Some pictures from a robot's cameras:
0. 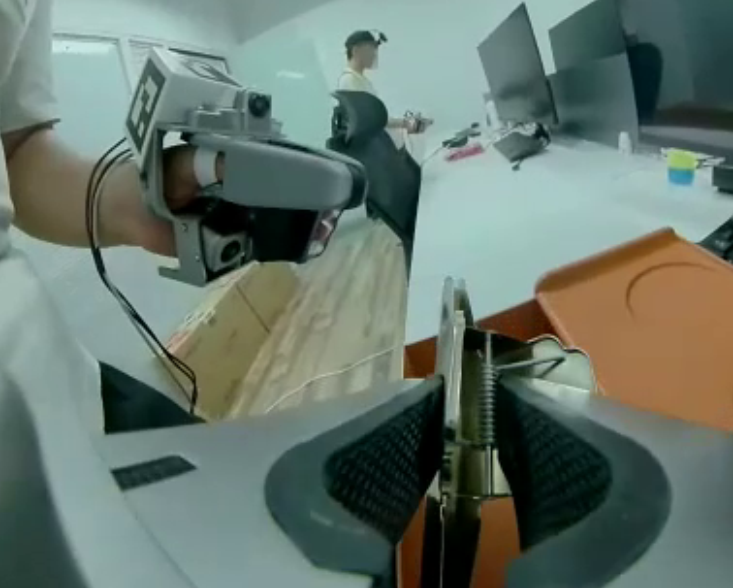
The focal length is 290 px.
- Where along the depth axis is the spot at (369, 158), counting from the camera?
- about 0.883 m
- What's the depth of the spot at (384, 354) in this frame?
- about 1.511 m
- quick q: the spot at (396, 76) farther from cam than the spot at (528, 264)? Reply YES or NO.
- YES
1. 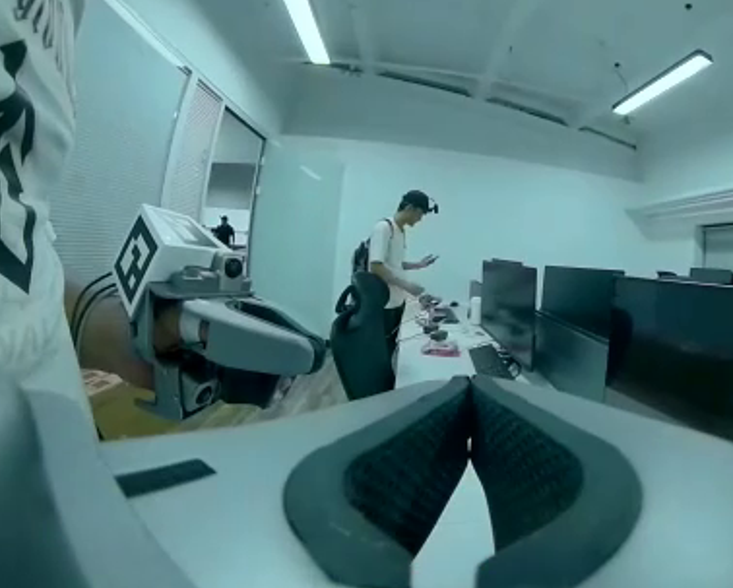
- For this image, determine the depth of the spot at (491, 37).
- about 2.114 m
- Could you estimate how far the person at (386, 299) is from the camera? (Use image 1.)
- about 1.252 m
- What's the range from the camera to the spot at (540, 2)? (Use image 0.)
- about 1.747 m
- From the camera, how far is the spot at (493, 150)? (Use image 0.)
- about 1.043 m
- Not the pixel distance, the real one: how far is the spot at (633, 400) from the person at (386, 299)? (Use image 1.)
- about 0.975 m
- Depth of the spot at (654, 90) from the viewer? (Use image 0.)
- about 0.191 m
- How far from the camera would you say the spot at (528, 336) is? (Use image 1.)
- about 0.930 m
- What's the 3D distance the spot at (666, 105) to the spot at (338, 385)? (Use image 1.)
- about 5.001 m
